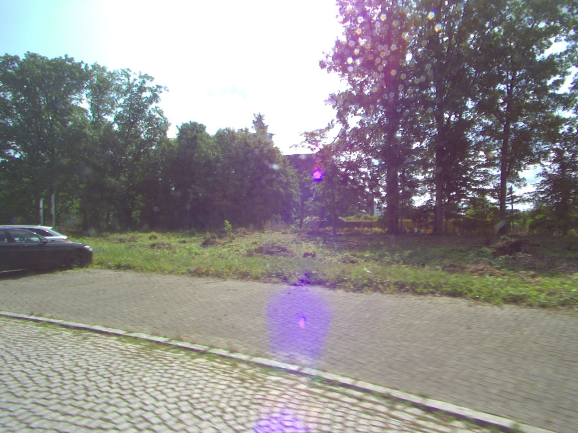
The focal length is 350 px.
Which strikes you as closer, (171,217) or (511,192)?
(511,192)

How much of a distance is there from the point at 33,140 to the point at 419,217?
164 ft

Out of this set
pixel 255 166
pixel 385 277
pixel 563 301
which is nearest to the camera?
pixel 563 301

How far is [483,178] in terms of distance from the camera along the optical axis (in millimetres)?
31672

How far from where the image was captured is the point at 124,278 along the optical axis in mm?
10441

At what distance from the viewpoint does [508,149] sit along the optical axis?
33.4 meters

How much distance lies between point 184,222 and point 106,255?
46.5m

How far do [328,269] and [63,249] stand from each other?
29.4 feet

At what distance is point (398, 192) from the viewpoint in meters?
37.0

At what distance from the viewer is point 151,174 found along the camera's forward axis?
66.6m

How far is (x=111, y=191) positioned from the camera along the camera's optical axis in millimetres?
47390

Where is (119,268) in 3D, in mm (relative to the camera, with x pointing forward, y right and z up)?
(12328, -5737, -1705)

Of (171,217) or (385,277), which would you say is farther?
(171,217)

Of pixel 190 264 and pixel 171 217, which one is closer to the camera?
pixel 190 264

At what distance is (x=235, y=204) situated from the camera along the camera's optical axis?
57.7 m

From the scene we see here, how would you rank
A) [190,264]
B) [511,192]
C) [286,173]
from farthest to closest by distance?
1. [286,173]
2. [511,192]
3. [190,264]

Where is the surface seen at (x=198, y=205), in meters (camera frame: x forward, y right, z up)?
(57.93, -14.52, 1.77)

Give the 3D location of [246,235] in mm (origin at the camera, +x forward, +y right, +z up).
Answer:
(39319, -4674, -2029)

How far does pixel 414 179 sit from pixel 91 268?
1284 inches

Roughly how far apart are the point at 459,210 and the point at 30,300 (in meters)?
35.7

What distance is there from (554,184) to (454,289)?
33922mm

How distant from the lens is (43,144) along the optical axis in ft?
163

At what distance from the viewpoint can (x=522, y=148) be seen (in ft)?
95.5
